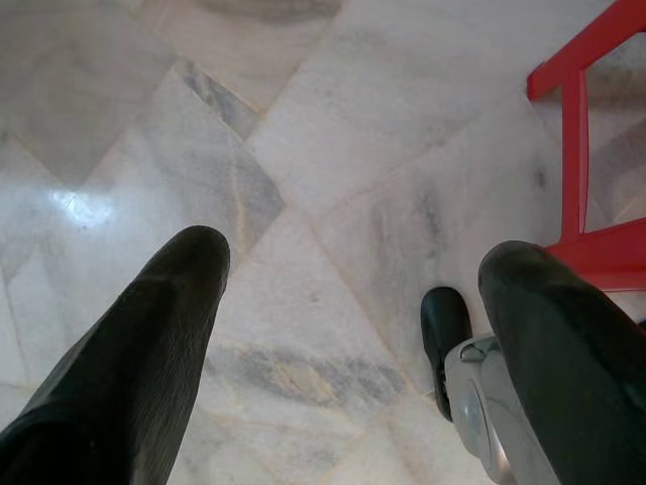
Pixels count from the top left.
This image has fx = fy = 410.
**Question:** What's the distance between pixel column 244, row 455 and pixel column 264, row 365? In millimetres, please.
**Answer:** Around 147 millimetres, point to point.

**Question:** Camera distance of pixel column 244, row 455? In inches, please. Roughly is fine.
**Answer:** The camera is 25 inches from pixel column 244, row 455.

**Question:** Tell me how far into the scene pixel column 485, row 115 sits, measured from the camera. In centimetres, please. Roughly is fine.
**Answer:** It's roughly 63 centimetres from the lens.

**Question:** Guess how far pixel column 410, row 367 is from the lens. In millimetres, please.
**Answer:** Maybe 616 millimetres.

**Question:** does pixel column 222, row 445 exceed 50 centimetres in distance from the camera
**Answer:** yes

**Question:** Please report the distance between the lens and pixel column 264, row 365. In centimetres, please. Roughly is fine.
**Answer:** Roughly 64 centimetres.

